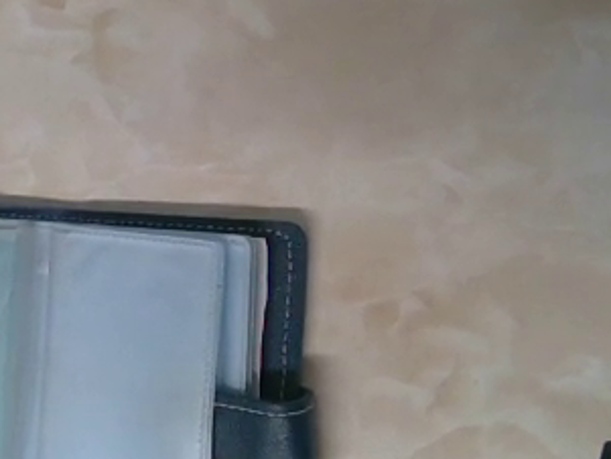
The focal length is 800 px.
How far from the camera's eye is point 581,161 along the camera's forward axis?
18.9cm

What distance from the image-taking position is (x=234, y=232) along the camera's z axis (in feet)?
0.677

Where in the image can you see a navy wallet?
(51, 405)

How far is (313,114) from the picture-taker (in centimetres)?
20.9

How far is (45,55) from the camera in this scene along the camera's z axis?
23.6cm

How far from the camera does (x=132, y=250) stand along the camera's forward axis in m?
0.212

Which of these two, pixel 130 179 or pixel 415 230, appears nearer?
pixel 415 230

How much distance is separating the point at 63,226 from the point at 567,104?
135mm

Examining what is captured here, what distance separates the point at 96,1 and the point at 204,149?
0.059 metres

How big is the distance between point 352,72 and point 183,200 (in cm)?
5.8

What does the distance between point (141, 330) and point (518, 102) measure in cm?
11.0

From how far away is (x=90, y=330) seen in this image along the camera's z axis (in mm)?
216

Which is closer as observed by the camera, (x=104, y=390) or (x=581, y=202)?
(x=581, y=202)

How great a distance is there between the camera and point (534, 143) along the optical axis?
0.632 ft

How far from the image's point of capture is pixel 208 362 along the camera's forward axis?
0.666 feet

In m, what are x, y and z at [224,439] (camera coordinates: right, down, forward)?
(-0.021, 0.052, 0.201)

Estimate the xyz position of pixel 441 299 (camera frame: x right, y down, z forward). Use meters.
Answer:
(0.032, 0.016, 0.198)
